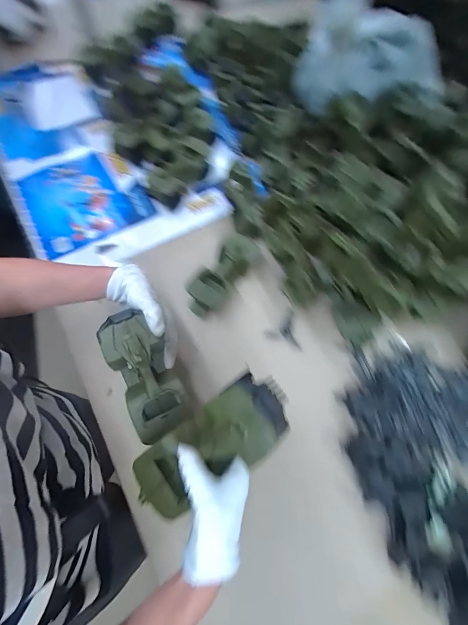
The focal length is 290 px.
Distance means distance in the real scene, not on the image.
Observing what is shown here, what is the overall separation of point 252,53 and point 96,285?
79.6cm

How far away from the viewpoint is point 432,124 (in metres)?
0.585

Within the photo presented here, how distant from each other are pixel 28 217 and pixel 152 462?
61.0 centimetres

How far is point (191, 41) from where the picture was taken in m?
0.833

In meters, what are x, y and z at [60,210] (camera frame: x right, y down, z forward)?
(-0.396, -0.235, 0.656)

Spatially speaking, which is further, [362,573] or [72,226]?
[72,226]

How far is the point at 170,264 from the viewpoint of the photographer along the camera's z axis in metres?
0.645

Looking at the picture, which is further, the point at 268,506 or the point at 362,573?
the point at 268,506

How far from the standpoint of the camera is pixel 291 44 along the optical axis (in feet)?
2.648

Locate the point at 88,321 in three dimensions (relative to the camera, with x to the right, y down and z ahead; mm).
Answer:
(-289, 16, 580)

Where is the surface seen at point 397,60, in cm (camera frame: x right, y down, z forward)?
(35.9, -55.4, 60.8)

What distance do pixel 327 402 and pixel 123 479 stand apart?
379mm

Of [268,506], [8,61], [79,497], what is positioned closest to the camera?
[79,497]

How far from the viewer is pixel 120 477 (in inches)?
19.01

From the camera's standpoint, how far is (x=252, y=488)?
22.69 inches

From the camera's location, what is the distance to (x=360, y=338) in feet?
1.831

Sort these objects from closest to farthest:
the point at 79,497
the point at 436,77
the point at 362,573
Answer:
the point at 79,497, the point at 362,573, the point at 436,77

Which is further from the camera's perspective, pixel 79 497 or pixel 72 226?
pixel 72 226

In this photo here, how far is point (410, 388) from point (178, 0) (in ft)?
4.355

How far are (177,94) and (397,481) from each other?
0.933 meters

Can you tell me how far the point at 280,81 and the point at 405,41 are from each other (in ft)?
1.025

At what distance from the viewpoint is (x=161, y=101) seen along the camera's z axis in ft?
2.251

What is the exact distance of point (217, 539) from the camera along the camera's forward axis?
0.940 ft
